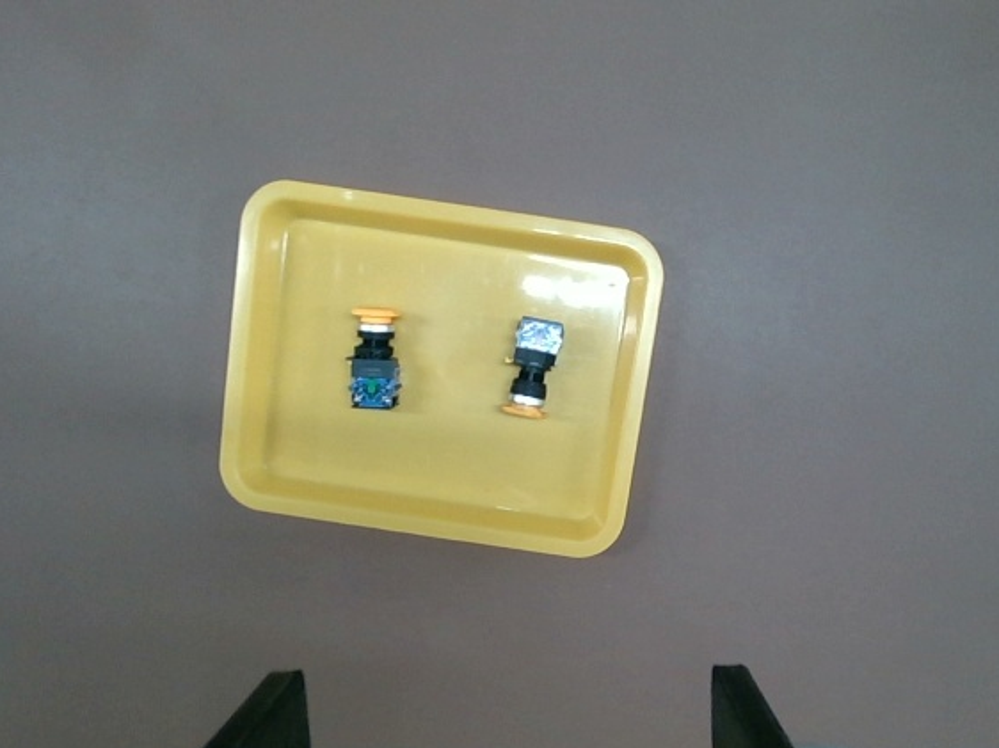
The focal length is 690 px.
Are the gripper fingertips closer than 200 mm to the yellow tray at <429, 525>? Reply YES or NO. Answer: NO.
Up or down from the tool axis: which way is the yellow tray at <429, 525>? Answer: Down.
